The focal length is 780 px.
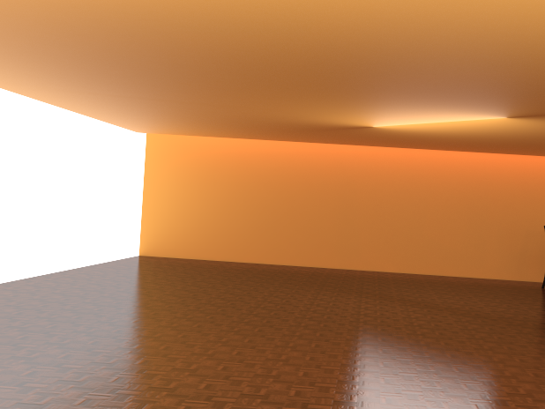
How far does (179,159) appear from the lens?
11.2 m

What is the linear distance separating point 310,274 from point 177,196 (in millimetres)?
2520

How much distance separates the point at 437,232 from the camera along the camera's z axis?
1077cm

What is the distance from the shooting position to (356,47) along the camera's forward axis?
408 cm

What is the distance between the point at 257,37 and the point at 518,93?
2103 mm

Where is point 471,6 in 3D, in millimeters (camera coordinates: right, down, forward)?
(803, -800, 3114)

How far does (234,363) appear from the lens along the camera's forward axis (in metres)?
4.21

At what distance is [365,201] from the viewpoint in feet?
35.8

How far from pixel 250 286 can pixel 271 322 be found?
7.83 ft

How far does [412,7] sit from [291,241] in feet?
26.1

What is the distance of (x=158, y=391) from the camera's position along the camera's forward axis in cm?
353

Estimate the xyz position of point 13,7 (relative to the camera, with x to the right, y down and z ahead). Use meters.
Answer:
(-1.21, -0.93, 3.79)

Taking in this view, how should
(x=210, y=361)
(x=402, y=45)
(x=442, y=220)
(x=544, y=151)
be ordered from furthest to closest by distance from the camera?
(x=442, y=220), (x=544, y=151), (x=210, y=361), (x=402, y=45)

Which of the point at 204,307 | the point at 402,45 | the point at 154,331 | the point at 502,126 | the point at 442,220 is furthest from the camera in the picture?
the point at 442,220

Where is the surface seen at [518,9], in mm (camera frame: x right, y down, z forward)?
(990, -788, 3095)

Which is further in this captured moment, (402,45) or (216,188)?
(216,188)

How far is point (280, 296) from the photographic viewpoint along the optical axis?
24.0 ft

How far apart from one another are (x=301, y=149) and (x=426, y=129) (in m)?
3.38

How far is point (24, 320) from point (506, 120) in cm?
419

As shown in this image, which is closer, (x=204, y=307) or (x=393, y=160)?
(x=204, y=307)

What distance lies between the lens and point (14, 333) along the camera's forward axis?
4769mm

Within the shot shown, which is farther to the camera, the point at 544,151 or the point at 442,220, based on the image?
the point at 442,220

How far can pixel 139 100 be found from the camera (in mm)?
7166
